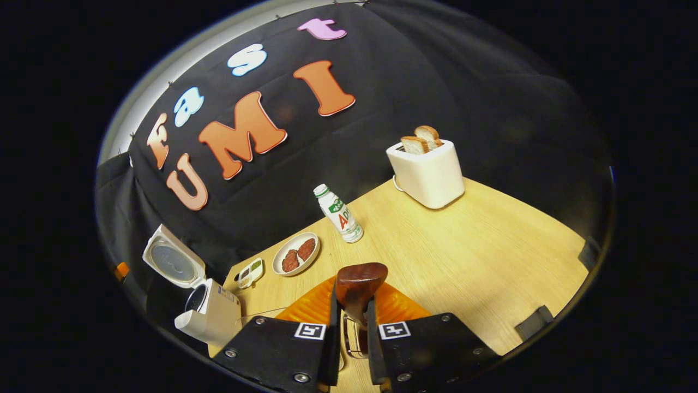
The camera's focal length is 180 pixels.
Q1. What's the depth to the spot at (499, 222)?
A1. 0.257 meters

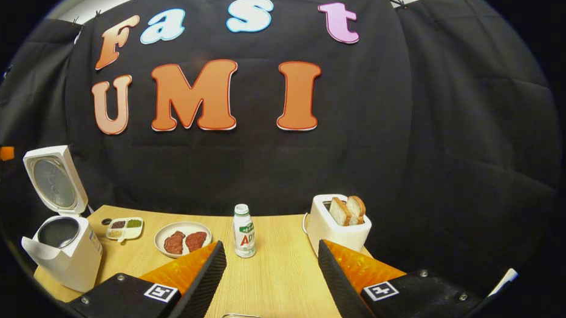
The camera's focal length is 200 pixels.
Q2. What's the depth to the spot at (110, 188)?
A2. 0.727 meters

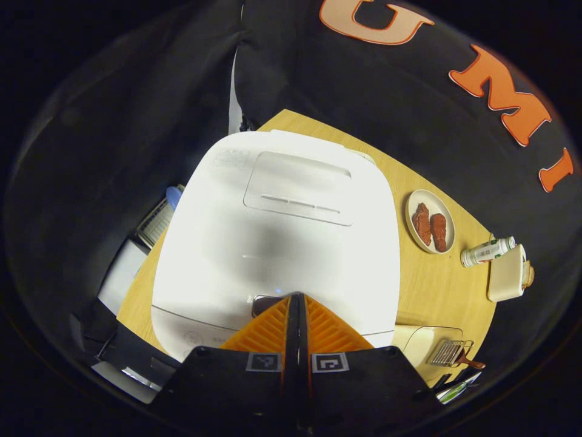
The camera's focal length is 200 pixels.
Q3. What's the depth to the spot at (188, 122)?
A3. 0.645 meters

